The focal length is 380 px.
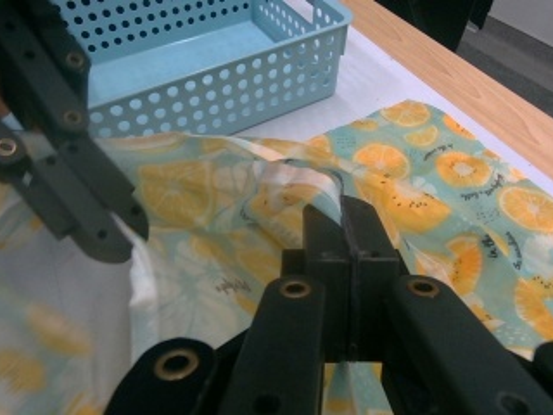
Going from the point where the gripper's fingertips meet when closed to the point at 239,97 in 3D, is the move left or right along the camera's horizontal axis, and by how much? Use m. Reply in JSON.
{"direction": "left", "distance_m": 0.049}

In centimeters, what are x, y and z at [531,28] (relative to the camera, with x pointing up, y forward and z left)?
(72.2, 143.4, -102.7)

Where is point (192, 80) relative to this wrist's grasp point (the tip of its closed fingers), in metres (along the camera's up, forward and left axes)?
(0.106, 0.188, 0.082)

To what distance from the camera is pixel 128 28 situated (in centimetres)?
44.2

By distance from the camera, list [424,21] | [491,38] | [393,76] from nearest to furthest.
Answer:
[393,76], [424,21], [491,38]

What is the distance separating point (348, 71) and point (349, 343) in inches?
15.36

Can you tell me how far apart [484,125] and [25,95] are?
396 mm

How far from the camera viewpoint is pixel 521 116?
1.272 feet

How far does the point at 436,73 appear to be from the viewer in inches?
17.35

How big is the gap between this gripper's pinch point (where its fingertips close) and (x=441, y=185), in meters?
0.22

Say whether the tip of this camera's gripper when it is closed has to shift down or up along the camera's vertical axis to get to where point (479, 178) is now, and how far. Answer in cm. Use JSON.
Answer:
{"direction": "up", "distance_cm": 3.0}

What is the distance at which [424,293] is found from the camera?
2.72 inches

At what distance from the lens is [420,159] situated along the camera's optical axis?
314mm

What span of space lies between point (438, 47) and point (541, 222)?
305mm

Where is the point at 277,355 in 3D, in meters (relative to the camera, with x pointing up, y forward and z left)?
(-0.022, 0.055, 0.000)

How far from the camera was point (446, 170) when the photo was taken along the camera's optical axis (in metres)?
0.30

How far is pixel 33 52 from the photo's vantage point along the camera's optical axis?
0.429 ft

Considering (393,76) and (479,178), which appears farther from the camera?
(393,76)

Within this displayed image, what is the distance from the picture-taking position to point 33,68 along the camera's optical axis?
0.13 metres

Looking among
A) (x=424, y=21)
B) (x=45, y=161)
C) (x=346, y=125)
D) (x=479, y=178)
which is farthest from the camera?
(x=424, y=21)

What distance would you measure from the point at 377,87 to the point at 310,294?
376 millimetres

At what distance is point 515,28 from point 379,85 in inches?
60.21

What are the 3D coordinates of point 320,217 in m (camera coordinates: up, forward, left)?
(-0.003, 0.110, -0.013)

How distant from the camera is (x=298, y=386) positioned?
49mm

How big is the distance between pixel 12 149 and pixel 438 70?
455 millimetres

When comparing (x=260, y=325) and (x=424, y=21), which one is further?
(x=424, y=21)
